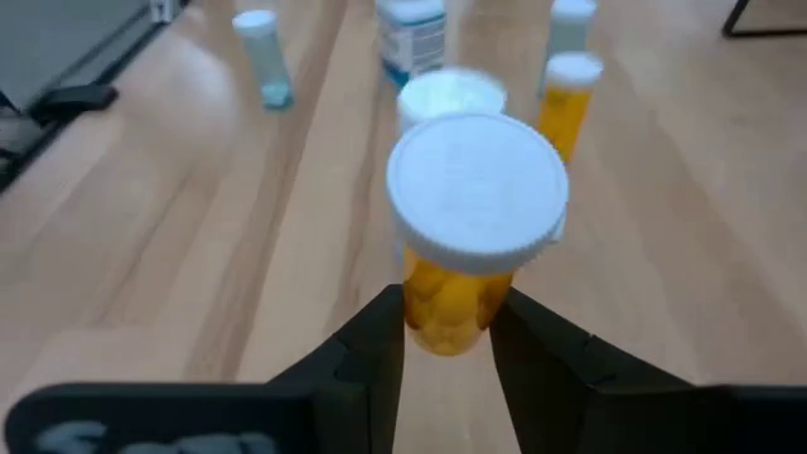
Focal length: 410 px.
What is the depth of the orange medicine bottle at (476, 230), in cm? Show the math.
Actual size ≈ 2.5 cm
Opposite edges: (403, 241), (561, 219)
Size in the image = √((561 − 403)² + (241 − 219)²) = 160 px
Distance = focal length × actual size / size in the image = 410 × 2.5 / 160 = 6.4 cm
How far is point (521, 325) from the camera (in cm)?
8.1
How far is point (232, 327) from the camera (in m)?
0.184
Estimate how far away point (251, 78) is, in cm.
33.6
